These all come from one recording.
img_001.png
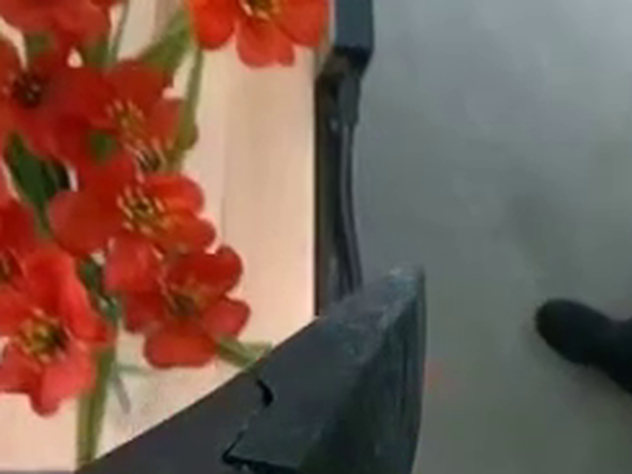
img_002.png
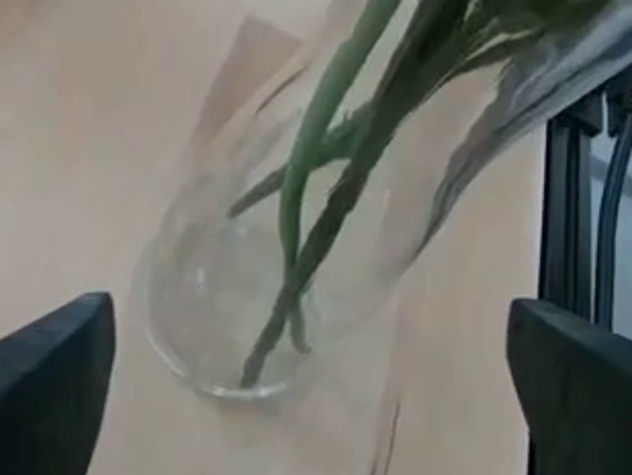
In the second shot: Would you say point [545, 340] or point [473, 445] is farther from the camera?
Point [473, 445].
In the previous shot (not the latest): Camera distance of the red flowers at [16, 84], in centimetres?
22cm.
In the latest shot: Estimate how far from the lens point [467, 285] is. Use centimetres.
23cm.
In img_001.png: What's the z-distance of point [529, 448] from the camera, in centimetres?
133cm.
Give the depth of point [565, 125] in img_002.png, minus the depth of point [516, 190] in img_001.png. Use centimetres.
-117cm.
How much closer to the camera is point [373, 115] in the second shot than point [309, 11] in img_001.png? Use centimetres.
10cm.
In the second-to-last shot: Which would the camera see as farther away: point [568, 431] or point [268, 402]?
Point [568, 431].
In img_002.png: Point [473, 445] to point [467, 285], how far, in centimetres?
5cm.
